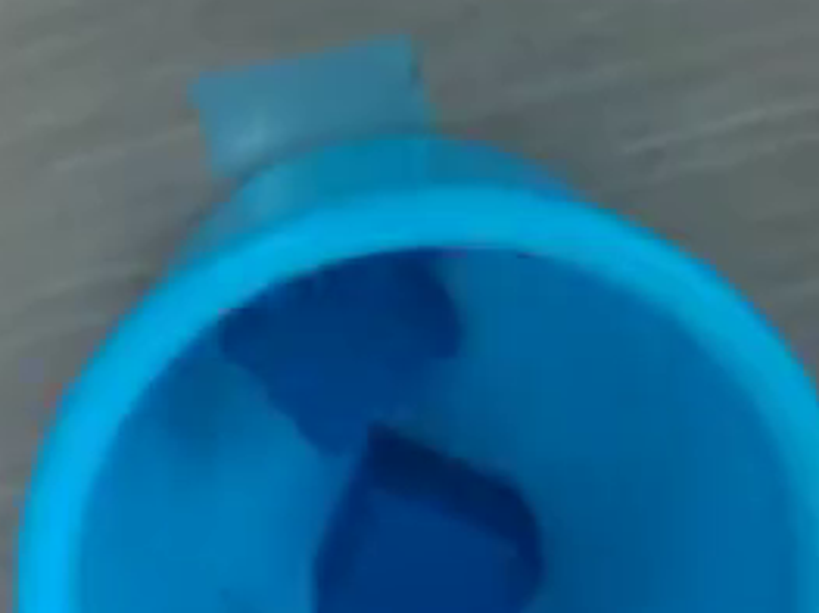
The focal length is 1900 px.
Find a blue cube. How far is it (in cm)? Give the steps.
Pixel: (431, 567)
Endpoints: (332, 527), (520, 610)
Apparent size = √((520 − 332)² + (610 − 527)²) = 206 px
Real size ≈ 3.0 cm
Depth = focal length × real size ÷ apparent size = 1900 × 3.0 ÷ 206 = 27.7 cm
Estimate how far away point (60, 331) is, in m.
0.291
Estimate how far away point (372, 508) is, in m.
0.267
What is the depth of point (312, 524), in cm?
29.4
